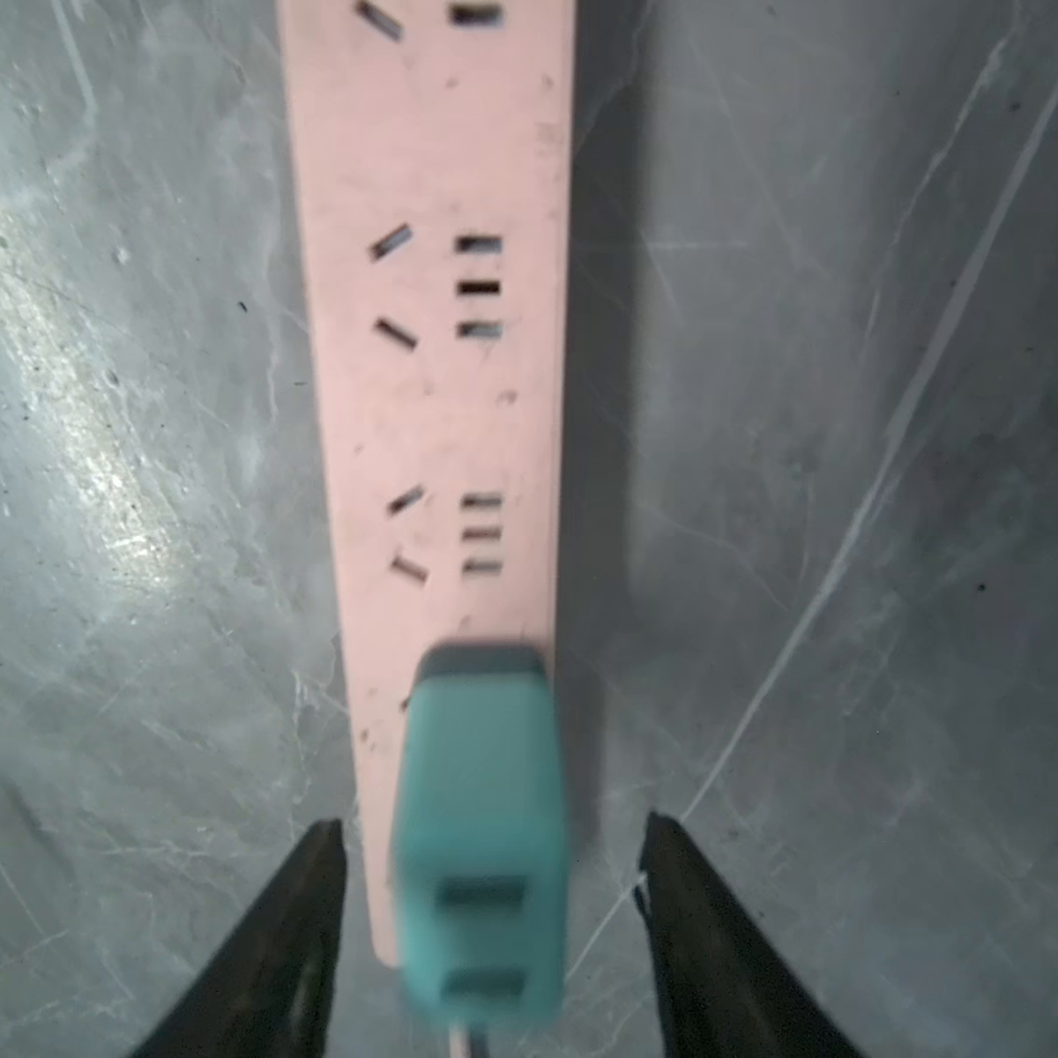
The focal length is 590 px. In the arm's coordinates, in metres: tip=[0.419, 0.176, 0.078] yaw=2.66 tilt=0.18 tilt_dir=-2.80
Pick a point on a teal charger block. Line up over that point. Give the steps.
Teal charger block: pixel (477, 826)
Where the gripper would land: (479, 853)
Error right in the picture ≈ -0.001 m
Error up in the picture ≈ 0.005 m
Picture right, in the arm's axes = (cos(yaw), sin(yaw)) = (cos(2.66), sin(2.66)) = (-0.886, 0.463)
Picture up, in the arm's axes = (-sin(yaw), cos(yaw)) = (-0.463, -0.886)
Move = error right * picture right + error up * picture up = -0.001 * (-0.886, 0.463) + 0.005 * (-0.463, -0.886) = (-0.001, -0.005) m
Target = tip + move = (0.419, 0.176) + (-0.001, -0.005) = (0.418, 0.171) m
Distance to move = sqrt((-0.001)^2 + (-0.005)^2) = 0.005 m
Lined up to begin with (within 0.02 m)? 0.005 < 0.02, so yes
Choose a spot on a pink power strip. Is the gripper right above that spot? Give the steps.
Pink power strip: pixel (428, 319)
Where the gripper would land: (479, 853)
Error right in the picture ≈ -0.005 m
Error up in the picture ≈ 0.075 m
Picture right, in the arm's axes = (cos(yaw), sin(yaw)) = (cos(2.66), sin(2.66)) = (-0.886, 0.463)
Picture up, in the arm's axes = (-sin(yaw), cos(yaw)) = (-0.463, -0.886)
Move = error right * picture right + error up * picture up = -0.005 * (-0.886, 0.463) + 0.075 * (-0.463, -0.886) = (-0.030, -0.069) m
Target = tip + move = (0.419, 0.176) + (-0.030, -0.069) = (0.389, 0.107) m
Distance to move = sqrt((-0.030)^2 + (-0.069)^2) = 0.075 m
Lined up (within 0.02 m)? 0.075 >= 0.02, so no
